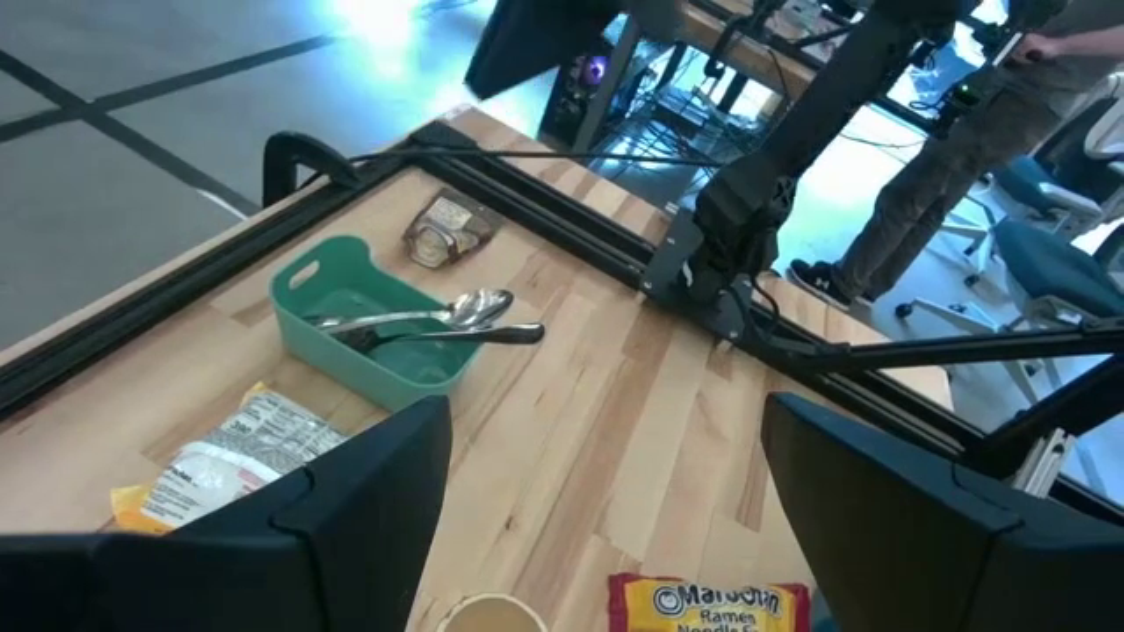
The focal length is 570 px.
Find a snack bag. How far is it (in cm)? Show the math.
Position in the image: (657, 604)
Opposite edges: (610, 603), (808, 603)
Size in pixels = 808 - 610 = 198 px
Physical size ≈ 14.2 cm
Distance from the camera = focal length · physical size / size in pixels = 570 · 14.2 / 198 = 40.9 cm
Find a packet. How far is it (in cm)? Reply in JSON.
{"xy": [271, 438], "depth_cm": 35.1}
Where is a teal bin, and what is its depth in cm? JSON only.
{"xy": [329, 283], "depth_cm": 47.6}
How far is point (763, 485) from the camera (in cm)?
51.7
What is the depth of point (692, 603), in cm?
37.5
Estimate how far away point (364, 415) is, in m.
0.428
